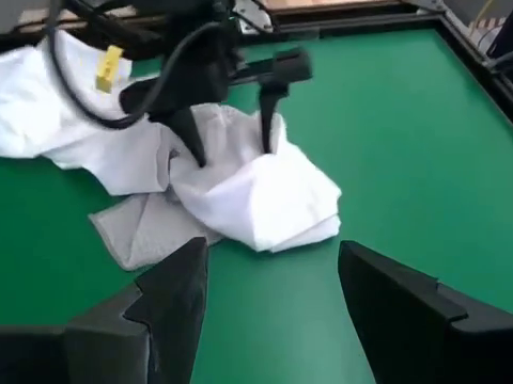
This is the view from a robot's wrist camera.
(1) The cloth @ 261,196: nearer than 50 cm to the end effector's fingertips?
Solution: yes
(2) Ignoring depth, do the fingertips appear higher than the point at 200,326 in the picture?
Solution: yes
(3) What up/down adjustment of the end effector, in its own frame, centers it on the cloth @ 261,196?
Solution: 6.4 cm down
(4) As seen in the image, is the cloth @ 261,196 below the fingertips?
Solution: no
